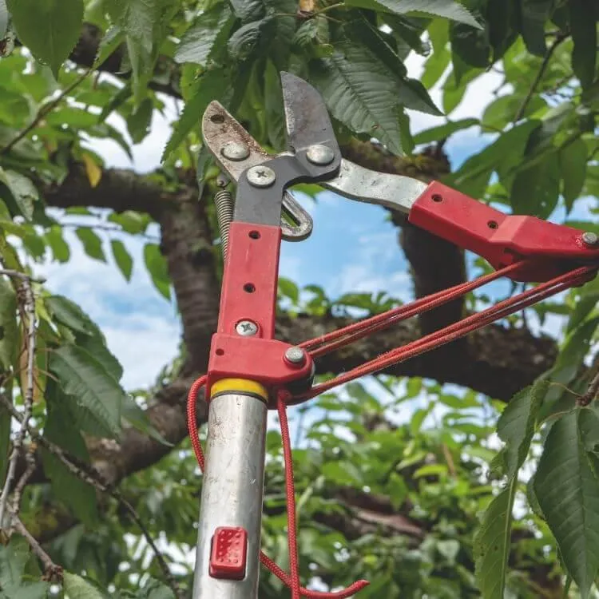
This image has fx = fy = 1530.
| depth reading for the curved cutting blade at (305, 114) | 889 mm |
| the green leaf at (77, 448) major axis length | 109 mm |
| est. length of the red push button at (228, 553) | 25 mm |
